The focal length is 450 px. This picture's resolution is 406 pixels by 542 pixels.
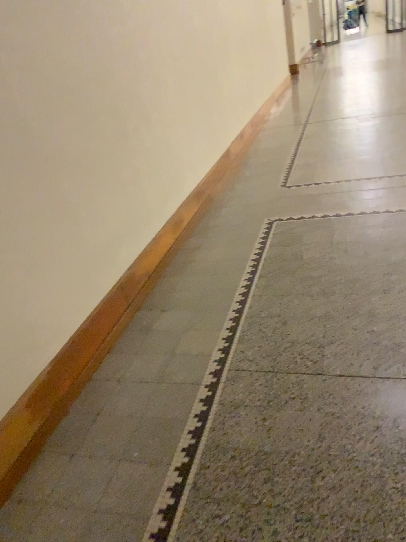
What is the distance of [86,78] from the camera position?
224cm

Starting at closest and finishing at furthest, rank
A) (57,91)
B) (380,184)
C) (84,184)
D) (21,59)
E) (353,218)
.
1. (21,59)
2. (57,91)
3. (84,184)
4. (353,218)
5. (380,184)

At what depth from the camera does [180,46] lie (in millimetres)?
3498

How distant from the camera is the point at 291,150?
4.84 meters

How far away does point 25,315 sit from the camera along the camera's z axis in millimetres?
1781

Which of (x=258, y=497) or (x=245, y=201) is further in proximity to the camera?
(x=245, y=201)

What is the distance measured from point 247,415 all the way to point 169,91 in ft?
7.99

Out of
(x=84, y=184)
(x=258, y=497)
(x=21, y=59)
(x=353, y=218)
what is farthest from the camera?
(x=353, y=218)

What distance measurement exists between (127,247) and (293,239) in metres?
1.13

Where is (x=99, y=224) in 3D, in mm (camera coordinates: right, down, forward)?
(-533, -211, 2326)

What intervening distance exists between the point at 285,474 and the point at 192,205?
2498mm

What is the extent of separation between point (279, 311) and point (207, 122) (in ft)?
7.93

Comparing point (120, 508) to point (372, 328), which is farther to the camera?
point (372, 328)

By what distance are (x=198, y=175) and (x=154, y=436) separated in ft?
8.44

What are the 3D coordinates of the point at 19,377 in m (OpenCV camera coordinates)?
(-0.71, 0.43, 1.73)

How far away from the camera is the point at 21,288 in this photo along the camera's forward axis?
5.79ft

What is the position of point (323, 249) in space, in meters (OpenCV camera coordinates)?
(0.76, -0.10, 2.80)

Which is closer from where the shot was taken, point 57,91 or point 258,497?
point 258,497

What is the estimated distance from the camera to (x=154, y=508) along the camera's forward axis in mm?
1453

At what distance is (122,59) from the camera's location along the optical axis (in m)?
2.59

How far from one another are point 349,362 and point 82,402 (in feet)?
3.81

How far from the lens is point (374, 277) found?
7.89 ft

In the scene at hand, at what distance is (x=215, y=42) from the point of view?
14.6ft
